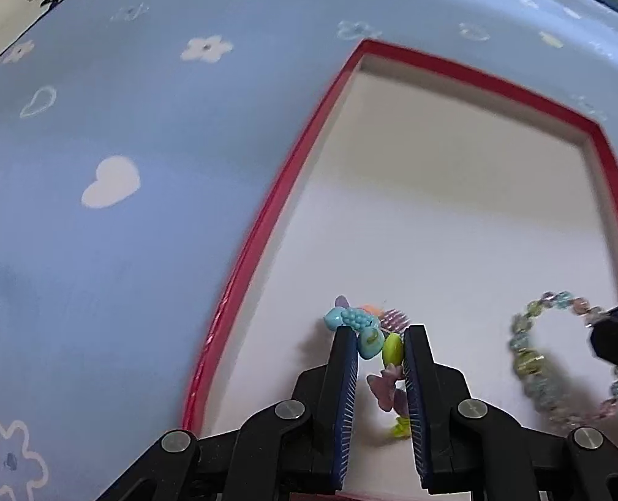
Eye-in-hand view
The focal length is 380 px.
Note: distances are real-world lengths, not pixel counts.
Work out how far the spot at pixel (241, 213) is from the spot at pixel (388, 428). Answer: 12.2 centimetres.
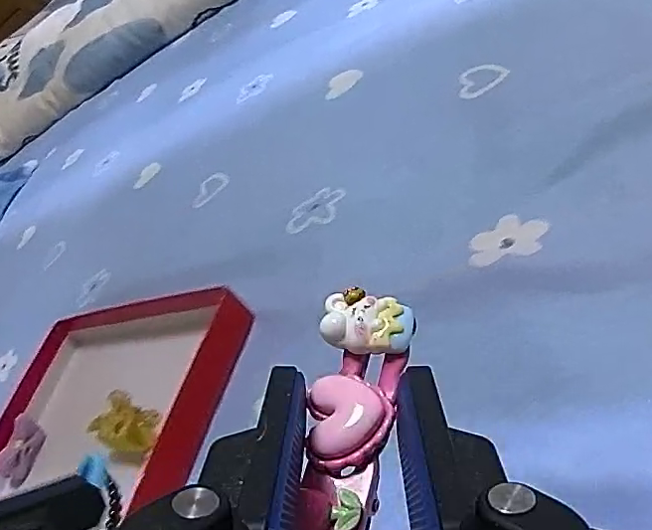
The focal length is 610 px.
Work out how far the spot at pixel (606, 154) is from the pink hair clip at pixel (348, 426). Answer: 23.6 centimetres.
